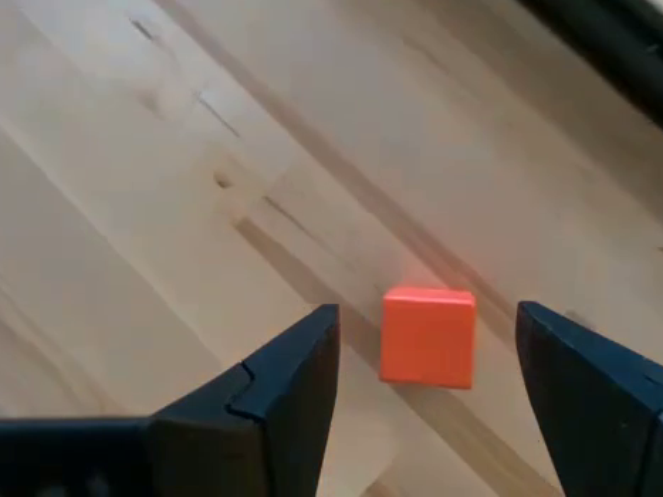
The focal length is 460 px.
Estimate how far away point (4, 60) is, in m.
0.205
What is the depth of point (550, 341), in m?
0.087
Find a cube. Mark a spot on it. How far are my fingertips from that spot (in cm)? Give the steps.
Where the fingertips would meet: pixel (435, 322), depth ≈ 10.9 cm
Cube: pixel (429, 314), depth ≈ 15.1 cm
Ahead = object depth - fingertip depth = 15.1 - 10.9 = 4.2 cm
Right of the fingertips ≈ 0.2 cm
Down from the fingertips ≈ 0.5 cm
Distance = √(ahead² + right² + down²) = √(4.2² + 0.2² + 0.5²) = 4.2 cm
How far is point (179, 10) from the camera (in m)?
0.194
